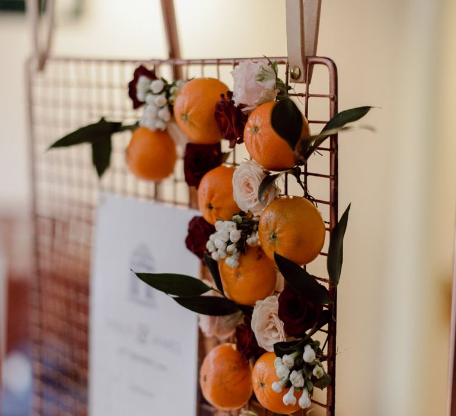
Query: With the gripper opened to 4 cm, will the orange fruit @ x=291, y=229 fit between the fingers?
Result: Nope
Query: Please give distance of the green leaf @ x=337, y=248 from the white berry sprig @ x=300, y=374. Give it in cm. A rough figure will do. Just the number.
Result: 11
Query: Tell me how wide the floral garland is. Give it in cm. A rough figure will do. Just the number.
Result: 26
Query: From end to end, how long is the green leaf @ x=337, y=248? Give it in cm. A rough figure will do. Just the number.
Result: 7
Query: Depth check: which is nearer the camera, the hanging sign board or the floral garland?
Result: floral garland
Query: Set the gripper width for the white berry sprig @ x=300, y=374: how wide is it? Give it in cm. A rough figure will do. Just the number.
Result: 5
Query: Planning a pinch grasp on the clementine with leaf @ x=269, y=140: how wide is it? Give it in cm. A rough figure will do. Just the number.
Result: 6
